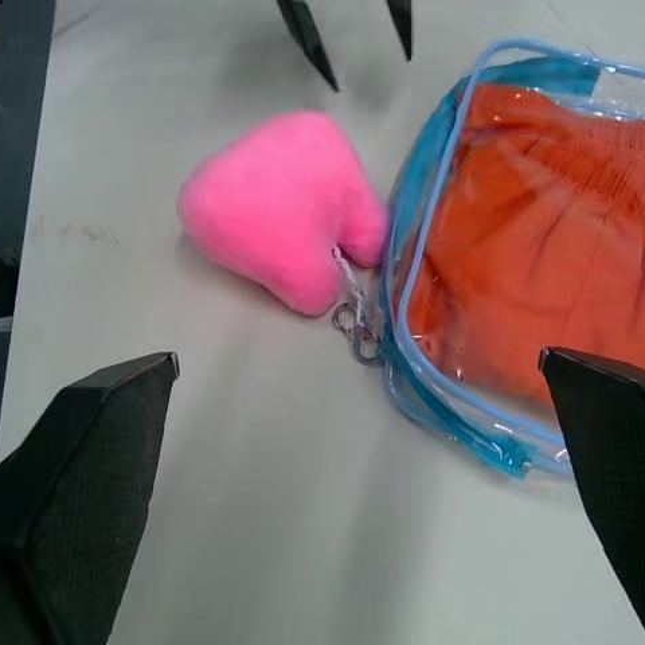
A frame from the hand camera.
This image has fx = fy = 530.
how far apart the orange cloth @ (590, 234) and the pink fluffy heart @ (285, 195)
0.149m
Any idea how wide the pink fluffy heart is?
0.080m
What distance separates the orange cloth from the camera?
0.257m
